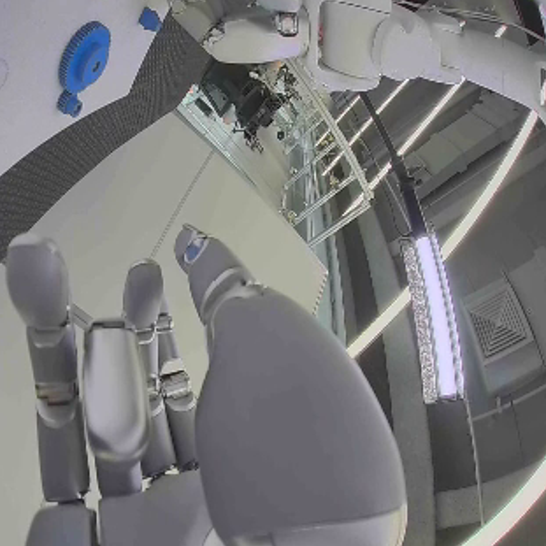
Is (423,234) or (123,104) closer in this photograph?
(123,104)

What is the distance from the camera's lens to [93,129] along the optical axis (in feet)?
0.88

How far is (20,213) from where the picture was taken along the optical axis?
0.18 m

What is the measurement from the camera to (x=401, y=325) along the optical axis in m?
2.38

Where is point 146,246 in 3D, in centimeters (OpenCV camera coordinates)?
(-68.0, -13.5, 118.0)

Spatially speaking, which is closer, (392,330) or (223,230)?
(223,230)

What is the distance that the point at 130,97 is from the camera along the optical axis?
0.32 metres

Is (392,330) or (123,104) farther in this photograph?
(392,330)

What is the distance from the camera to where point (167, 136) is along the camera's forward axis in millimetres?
1234

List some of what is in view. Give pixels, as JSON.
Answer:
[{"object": "blue gear", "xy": [85, 50]}]

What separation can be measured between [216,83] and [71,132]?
1.80m

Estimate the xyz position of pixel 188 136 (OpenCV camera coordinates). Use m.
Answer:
(-0.471, -0.680, 1.311)

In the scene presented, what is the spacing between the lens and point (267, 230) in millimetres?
1570

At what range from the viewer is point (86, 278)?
3.040 ft

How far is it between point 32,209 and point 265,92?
77.12 inches

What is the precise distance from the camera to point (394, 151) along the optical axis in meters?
0.71

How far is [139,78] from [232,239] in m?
1.14

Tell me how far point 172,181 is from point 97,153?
1.02m
